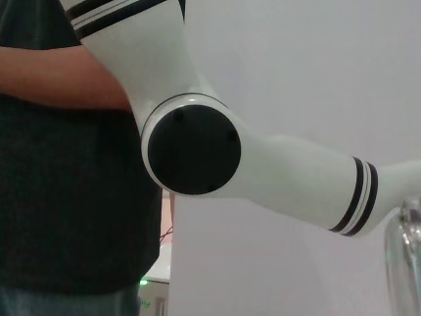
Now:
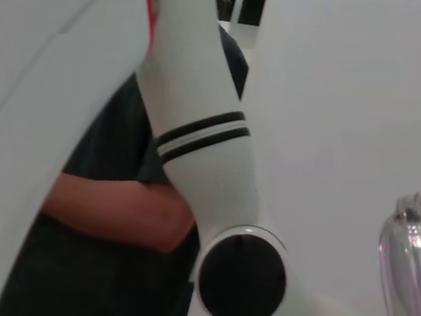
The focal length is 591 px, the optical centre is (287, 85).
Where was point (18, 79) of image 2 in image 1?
out of view
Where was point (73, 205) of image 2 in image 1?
[30, 82]
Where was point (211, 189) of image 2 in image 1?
[141, 65]
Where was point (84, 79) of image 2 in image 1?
out of view
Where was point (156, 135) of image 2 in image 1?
[66, 8]
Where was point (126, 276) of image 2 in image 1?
[102, 142]
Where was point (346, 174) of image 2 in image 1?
[309, 15]
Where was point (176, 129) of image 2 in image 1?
[86, 1]
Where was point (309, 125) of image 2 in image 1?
out of view
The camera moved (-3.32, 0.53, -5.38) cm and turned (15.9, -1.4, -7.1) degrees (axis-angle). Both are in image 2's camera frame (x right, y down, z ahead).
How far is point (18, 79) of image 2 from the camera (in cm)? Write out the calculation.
Match in image 1: out of view, so can't triangulate
Depth ≈ 25.7 cm
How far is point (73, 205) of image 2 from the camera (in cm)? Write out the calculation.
Match in image 1: (30, 82)
Lens distortion: small
Without the rotation = (30, 82) rotated by (-15.9, 1.4, 7.1) degrees = (32, 217)
Disparity in x = 32 - 73 = -41 px
Pixels from centre = 32 - 287 = -255 px
Depth = (focal length · move right - pixels from centre · move ahead) / disparity = (591 · (-3.32) - (-255) · (-5.38)) / (-41) = (-1962.12 - 1371.9) / (-41) = -3334.02 / (-41) = 81.3 cm
